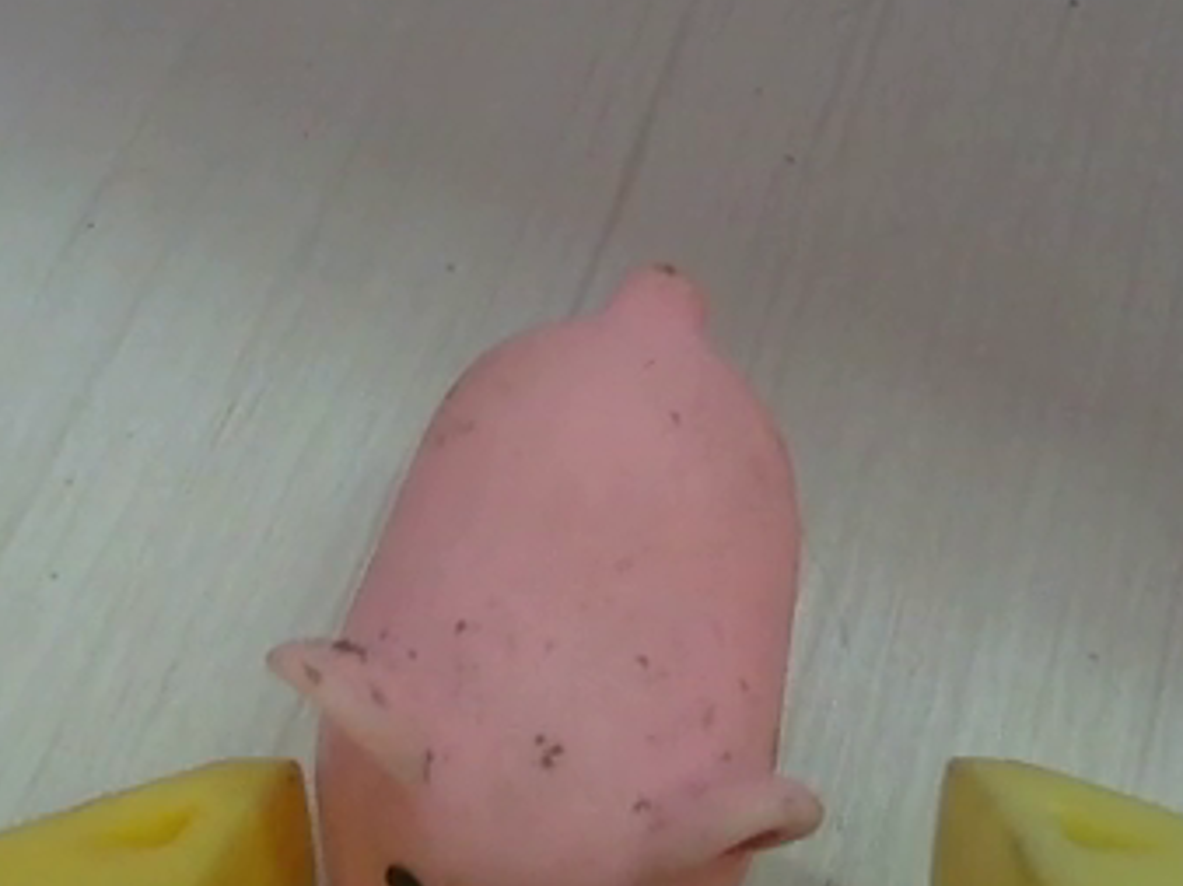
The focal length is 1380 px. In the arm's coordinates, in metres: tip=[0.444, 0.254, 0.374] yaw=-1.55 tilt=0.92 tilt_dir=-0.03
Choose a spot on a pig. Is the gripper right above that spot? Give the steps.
Pig: pixel (547, 695)
Going straight down, the gripper lands at: (625, 827)
Offset right in the picture: about -0.006 m
Offset up in the picture: about 0.005 m
Picture right, in the arm's axes = (cos(yaw), sin(yaw)) = (cos(-1.55), sin(-1.55)) = (0.021, -1.000)
Picture up, in the arm's axes = (-sin(yaw), cos(yaw)) = (1.000, 0.021)
Move = offset right * picture right + offset up * picture up = -0.006 * (0.021, -1.000) + 0.005 * (1.000, 0.021) = (0.005, 0.006) m
Goal = tip + move = (0.444, 0.254) + (0.005, 0.006) = (0.449, 0.260) m
Distance to move = sqrt(0.005^2 + 0.006^2) = 0.008 m
Lined up (within 0.02 m)? 0.008 < 0.02, so yes
